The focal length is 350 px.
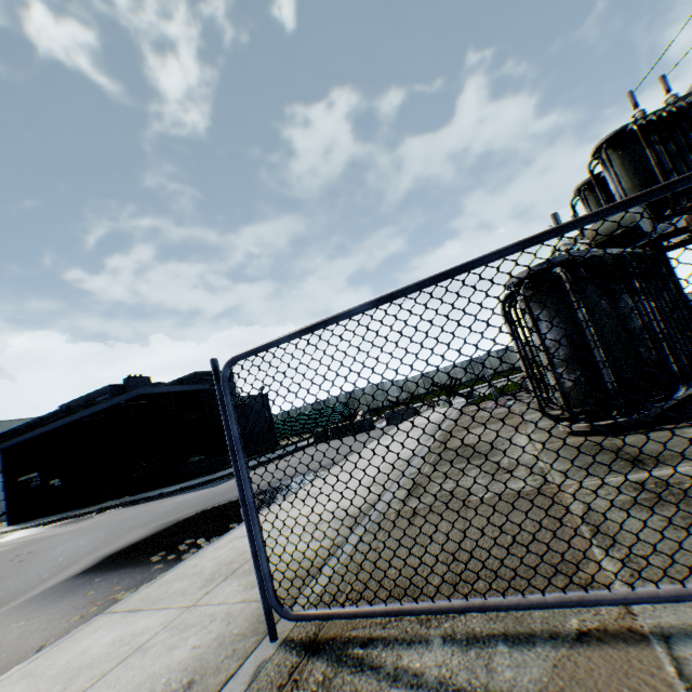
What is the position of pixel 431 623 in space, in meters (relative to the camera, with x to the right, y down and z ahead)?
(0.57, 1.83, 2.29)

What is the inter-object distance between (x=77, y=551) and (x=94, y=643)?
8.26 metres

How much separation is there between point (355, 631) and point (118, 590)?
194 inches

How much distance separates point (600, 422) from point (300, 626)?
5.35 m

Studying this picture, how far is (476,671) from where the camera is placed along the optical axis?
5.98 feet

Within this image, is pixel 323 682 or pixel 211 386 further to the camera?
pixel 211 386

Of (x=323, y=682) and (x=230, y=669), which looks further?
(x=230, y=669)

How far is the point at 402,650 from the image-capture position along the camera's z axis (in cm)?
212

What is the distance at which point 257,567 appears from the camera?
267cm

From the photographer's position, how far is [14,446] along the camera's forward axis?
2641 cm

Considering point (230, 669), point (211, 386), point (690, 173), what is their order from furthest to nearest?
point (211, 386) > point (230, 669) > point (690, 173)

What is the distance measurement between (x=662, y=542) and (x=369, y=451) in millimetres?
9037

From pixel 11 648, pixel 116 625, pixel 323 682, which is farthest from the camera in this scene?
pixel 11 648

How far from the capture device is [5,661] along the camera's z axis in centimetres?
401

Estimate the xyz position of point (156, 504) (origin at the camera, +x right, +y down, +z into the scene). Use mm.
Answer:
(-8338, 6960, 15203)

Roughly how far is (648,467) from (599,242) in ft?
18.1

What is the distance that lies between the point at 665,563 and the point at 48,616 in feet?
24.5

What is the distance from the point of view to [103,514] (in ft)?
57.7

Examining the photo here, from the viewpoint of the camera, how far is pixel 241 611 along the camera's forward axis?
317 cm

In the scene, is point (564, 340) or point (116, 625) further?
point (564, 340)

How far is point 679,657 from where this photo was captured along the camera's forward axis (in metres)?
1.59

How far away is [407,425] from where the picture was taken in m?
16.1

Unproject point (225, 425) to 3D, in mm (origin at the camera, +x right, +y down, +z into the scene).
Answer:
(-997, 657, 2861)
